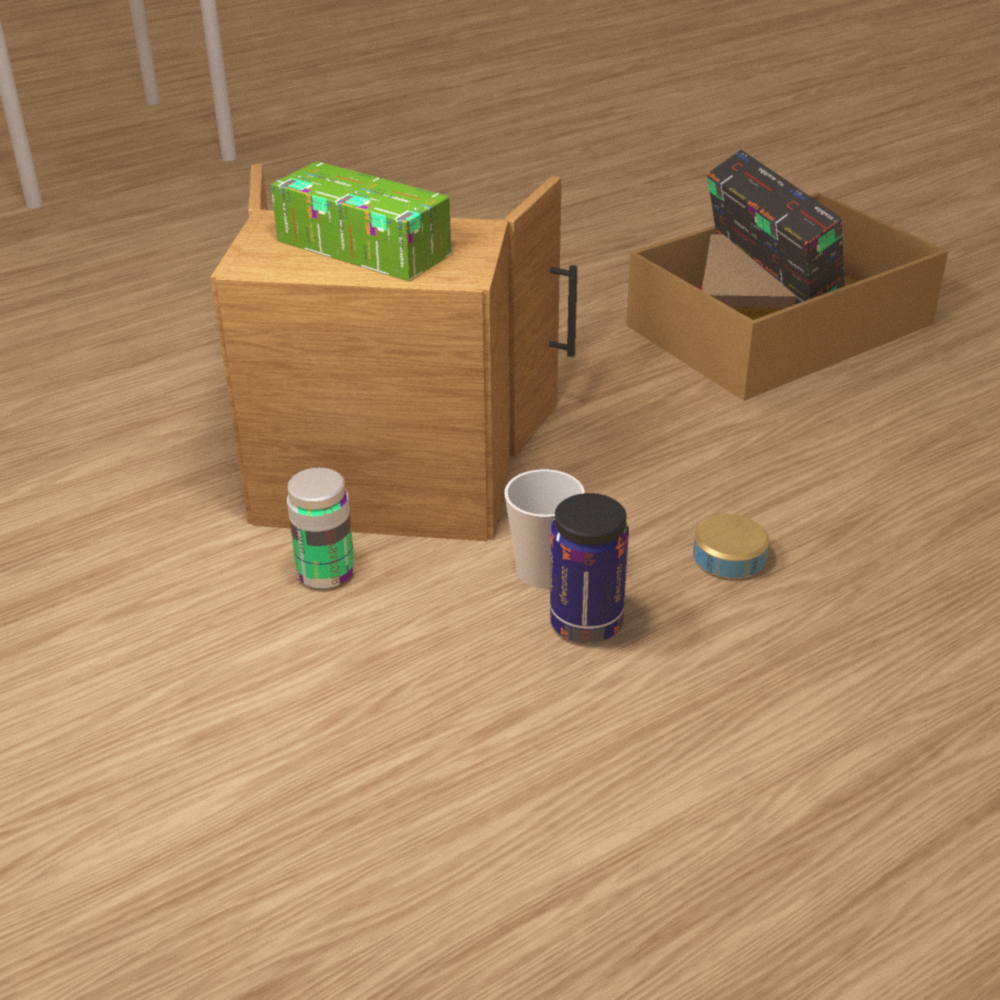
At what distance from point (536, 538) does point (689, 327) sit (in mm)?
553

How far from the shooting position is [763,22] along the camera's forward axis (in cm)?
319.9

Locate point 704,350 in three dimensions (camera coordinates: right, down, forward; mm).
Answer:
(287, -209, 1841)

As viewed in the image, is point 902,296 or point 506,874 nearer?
point 506,874

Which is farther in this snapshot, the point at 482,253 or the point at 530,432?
the point at 530,432

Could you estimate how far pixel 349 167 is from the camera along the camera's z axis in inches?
97.96

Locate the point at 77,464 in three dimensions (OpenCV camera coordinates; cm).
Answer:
(-54.6, -4.6, 169.8)

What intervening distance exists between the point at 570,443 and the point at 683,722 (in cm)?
51.2

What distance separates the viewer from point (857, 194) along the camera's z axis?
2.37 m

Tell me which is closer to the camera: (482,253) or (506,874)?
(506,874)

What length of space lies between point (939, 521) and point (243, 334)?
84.8 cm

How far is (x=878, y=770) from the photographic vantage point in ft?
4.15

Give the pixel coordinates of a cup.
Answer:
[536,527]

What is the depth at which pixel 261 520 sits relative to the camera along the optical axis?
1582 mm

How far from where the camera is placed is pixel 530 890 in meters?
1.16

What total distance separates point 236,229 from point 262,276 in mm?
924

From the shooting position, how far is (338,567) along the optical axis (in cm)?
147.4

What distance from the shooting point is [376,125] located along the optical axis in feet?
8.74
